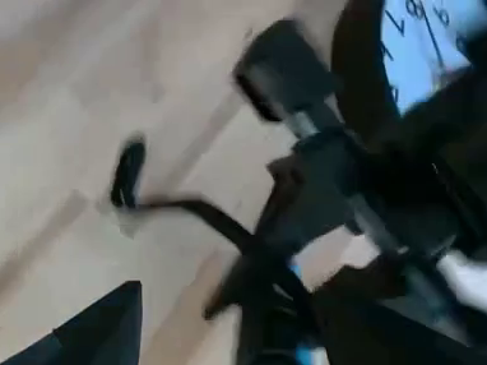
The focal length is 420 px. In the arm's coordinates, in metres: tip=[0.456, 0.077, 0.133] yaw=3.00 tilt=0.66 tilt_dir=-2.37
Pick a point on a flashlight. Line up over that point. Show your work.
Flashlight: at (272, 357)
Going straight down, the gripper lands at: (113, 297)
Error right in the image ≈ 0.021 m
Error up in the image ≈ -0.018 m
Image right, in the arm's axes = (cos(yaw), sin(yaw)) = (cos(3.00), sin(3.00)) = (-0.990, 0.141)
Image up, in the arm's axes = (-sin(yaw), cos(yaw)) = (-0.141, -0.990)
Move = error right · image right + error up · image up = 0.021 · (-0.990, 0.141) + (-0.018) · (-0.141, -0.990) = (-0.018, 0.021) m
Target = tip + move = (0.456, 0.077) + (-0.018, 0.021) = (0.438, 0.098) m
Length of the move = √((-0.018)² + 0.021²) = 0.028 m
Already lined up (within 0.02 m)? 0.028 ≥ 0.02, so no
